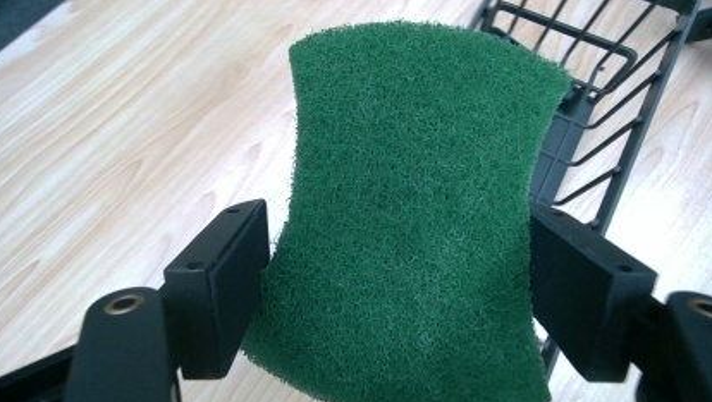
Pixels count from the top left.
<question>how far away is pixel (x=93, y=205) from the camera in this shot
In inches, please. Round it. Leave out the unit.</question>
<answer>11</answer>
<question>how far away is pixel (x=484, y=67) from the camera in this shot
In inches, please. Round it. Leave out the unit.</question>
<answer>3</answer>
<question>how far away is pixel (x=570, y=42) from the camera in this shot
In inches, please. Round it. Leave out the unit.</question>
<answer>12</answer>
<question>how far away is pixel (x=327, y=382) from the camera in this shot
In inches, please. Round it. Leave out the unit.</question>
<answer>3</answer>
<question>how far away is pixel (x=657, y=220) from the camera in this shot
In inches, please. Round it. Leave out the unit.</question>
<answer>10</answer>
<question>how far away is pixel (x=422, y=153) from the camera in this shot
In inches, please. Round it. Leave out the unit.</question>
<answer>3</answer>
